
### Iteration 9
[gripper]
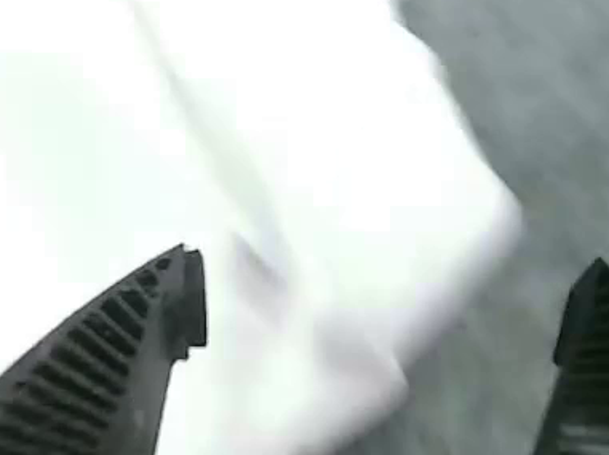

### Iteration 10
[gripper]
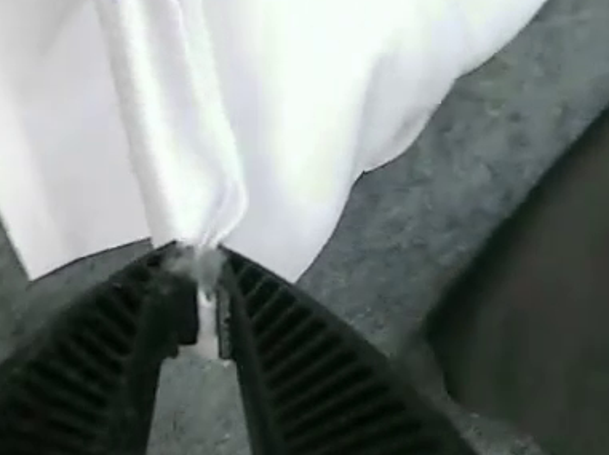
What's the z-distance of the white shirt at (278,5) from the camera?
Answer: 19.4 cm.
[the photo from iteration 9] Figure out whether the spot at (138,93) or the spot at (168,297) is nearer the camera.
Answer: The spot at (168,297).
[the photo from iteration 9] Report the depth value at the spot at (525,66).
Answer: 15.7 cm.
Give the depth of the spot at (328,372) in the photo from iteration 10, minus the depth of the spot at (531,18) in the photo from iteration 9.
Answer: -5.2 cm.
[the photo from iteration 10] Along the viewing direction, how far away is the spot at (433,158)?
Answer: 25.9 cm.
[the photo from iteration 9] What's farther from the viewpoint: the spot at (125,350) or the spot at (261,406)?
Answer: The spot at (261,406).
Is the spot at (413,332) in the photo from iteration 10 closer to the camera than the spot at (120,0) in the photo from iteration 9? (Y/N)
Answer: N.
